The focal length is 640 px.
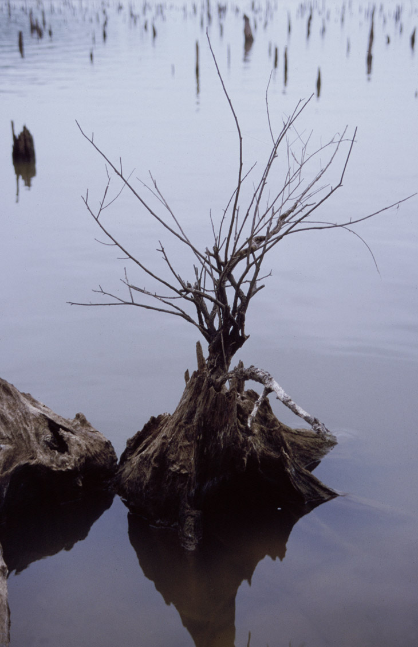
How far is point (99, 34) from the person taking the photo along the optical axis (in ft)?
150

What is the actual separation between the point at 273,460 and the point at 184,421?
71 cm

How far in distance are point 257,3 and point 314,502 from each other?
269 ft

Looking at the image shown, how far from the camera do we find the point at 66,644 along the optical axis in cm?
341

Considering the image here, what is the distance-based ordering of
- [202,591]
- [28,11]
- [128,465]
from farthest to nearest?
[28,11]
[128,465]
[202,591]

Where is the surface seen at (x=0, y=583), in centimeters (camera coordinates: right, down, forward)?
(-112, 140, 342)

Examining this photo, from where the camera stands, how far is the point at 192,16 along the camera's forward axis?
2564 inches

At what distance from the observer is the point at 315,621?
3.59 m

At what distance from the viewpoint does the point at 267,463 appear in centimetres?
438

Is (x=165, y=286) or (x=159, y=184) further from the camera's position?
(x=159, y=184)

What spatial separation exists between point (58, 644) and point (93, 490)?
4.27 ft

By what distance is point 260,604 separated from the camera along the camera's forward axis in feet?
12.3

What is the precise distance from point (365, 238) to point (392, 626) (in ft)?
23.5

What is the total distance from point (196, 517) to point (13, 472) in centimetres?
121

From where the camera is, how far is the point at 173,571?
3955 millimetres

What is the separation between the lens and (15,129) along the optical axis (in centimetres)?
1764

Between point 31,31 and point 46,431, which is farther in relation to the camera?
point 31,31

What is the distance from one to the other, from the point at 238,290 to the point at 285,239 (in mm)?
6079

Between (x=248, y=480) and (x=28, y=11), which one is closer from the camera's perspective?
(x=248, y=480)

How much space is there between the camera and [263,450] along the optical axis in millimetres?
4352

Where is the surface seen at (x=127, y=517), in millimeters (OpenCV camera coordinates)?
(-567, 1344, 4430)

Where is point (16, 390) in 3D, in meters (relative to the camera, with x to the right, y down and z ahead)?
(-1.31, 0.46, 4.33)

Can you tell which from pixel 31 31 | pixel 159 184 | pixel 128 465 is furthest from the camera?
pixel 31 31
